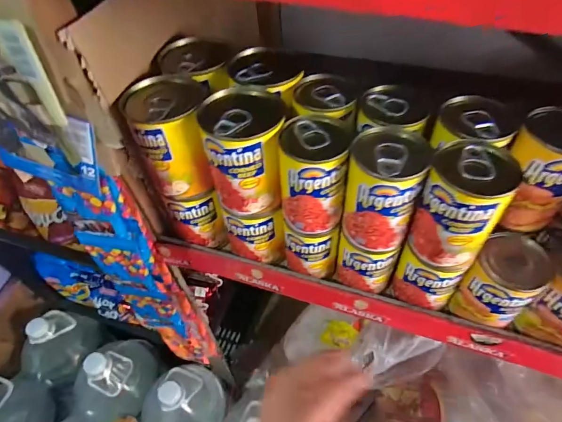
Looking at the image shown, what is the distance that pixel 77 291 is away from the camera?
82.2cm

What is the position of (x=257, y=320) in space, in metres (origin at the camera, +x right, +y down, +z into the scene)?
(-0.059, 0.278, 0.948)

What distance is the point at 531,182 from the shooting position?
271 mm

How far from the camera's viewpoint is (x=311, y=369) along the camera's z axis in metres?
0.260

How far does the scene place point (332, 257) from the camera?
352 millimetres

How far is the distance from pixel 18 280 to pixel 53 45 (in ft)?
2.478

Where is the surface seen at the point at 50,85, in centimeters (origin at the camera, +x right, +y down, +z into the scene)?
(-13.4, -7.3, 21.7)

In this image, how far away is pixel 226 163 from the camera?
28.0 cm

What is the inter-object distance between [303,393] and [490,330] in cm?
17.8

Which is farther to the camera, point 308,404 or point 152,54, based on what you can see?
point 152,54

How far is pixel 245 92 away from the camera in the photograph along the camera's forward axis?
0.289 metres

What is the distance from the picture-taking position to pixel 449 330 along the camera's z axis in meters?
0.327

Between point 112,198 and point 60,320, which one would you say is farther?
point 60,320

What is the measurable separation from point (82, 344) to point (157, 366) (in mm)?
184

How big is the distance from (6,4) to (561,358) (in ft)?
1.555

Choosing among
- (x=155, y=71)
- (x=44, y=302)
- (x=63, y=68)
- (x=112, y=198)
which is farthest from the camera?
(x=44, y=302)

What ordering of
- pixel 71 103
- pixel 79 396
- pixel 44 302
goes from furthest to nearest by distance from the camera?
pixel 44 302
pixel 79 396
pixel 71 103

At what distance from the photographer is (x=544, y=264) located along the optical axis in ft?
0.958

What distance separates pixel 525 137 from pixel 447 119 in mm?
56

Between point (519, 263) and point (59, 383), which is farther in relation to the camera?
point (59, 383)

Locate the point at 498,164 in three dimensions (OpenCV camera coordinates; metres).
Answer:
(0.143, -0.031, 0.243)

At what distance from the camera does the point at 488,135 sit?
10.43 inches

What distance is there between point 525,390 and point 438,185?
1.792 ft
